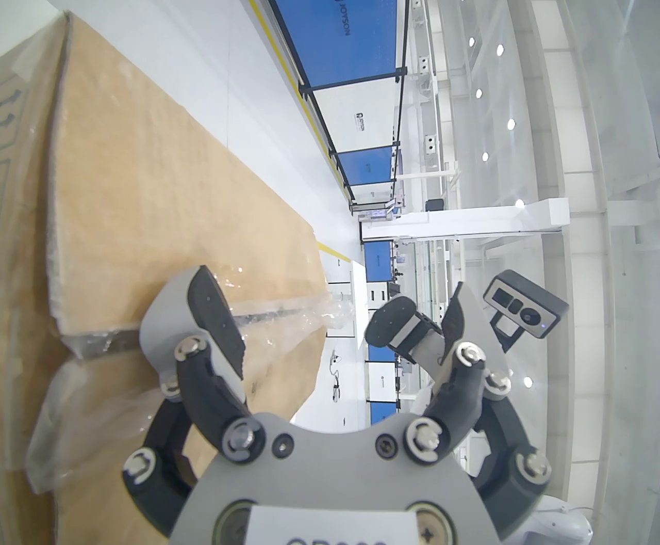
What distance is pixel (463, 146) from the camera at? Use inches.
229 in or so.
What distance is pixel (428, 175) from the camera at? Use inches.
229 in or so.
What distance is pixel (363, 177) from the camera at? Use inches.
181 in or so.
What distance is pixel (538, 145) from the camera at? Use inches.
183 in or so.
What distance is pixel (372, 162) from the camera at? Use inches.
162 in or so.
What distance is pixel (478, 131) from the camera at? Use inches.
226 in or so.
